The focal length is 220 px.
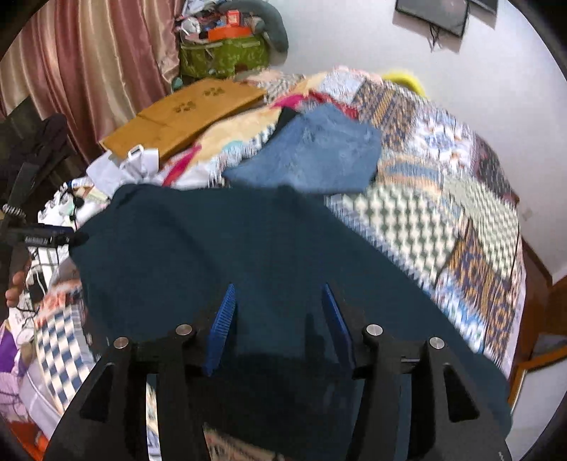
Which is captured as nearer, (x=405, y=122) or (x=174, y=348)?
(x=174, y=348)

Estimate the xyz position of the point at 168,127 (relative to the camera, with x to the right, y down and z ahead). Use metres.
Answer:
(-0.312, -0.309, 0.517)

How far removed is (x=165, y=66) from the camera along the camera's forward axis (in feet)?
3.63

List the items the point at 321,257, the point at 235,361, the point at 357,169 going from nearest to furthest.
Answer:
the point at 235,361, the point at 321,257, the point at 357,169

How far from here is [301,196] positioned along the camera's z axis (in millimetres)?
247

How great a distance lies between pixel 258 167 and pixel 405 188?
24.7cm

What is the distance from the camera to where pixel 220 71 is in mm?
1125

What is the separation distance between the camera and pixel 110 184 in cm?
52.2

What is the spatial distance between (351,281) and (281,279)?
0.06 meters

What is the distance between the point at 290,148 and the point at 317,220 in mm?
221

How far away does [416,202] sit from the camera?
271 millimetres

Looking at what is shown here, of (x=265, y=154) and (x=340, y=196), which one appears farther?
(x=265, y=154)

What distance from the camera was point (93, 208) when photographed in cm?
35.5

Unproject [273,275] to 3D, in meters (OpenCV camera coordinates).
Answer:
(-0.003, 0.034, 0.185)

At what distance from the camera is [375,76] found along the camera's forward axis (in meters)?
0.54

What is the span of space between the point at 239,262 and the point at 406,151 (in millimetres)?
511

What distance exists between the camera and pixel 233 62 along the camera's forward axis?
3.489 feet
